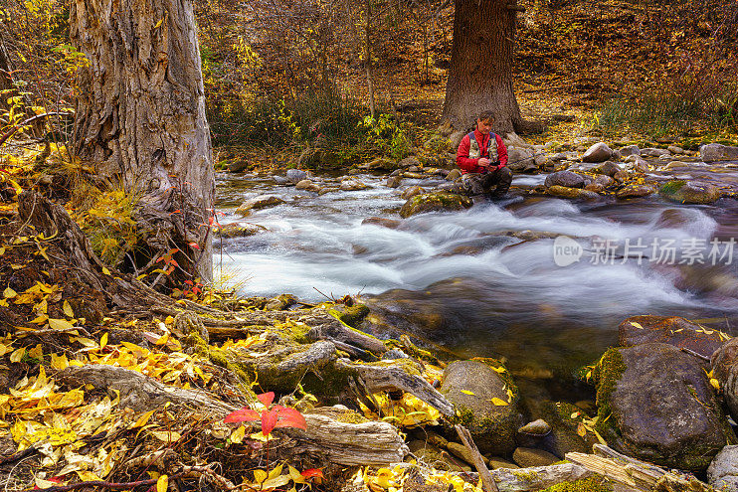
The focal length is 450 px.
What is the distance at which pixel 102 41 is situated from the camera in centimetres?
297

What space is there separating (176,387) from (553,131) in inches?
509

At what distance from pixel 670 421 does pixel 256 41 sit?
11.3 meters

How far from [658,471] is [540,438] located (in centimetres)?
80

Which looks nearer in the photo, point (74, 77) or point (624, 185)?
point (74, 77)

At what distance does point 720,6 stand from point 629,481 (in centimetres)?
1687

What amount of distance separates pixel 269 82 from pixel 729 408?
13.3m

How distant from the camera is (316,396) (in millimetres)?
2217

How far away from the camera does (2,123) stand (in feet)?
12.0

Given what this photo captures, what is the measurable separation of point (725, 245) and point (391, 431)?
18.7 ft

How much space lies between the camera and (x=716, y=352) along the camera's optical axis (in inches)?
117

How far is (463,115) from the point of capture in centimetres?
1185

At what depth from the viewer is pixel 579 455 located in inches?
85.5

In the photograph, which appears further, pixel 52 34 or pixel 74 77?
pixel 52 34

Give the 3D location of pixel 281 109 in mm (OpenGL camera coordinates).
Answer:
(-2358, 3692, -12202)

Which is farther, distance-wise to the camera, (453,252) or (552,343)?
(453,252)

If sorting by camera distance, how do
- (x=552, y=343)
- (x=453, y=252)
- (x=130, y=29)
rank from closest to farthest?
(x=130, y=29), (x=552, y=343), (x=453, y=252)

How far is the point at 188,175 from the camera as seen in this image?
318 centimetres

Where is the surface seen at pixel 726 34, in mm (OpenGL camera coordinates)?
(10898, 6453, -13522)

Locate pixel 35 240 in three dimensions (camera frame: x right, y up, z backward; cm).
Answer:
(-163, 3, -221)

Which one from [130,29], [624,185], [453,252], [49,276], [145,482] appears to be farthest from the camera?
[624,185]

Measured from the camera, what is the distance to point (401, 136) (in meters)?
11.2

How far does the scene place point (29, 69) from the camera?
549 centimetres
